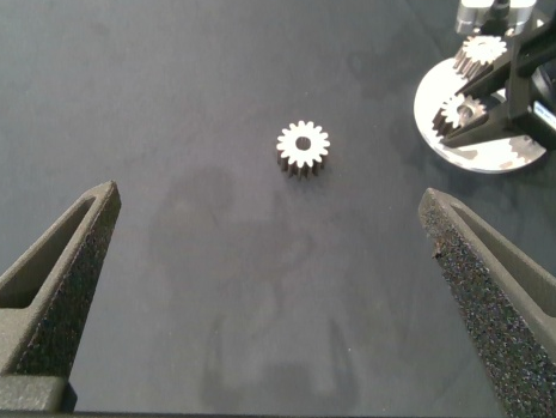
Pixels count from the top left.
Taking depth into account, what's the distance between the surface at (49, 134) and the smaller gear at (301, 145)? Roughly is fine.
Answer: 28 centimetres
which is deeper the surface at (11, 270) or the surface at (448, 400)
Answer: the surface at (448, 400)
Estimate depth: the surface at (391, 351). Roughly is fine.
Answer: 35 centimetres
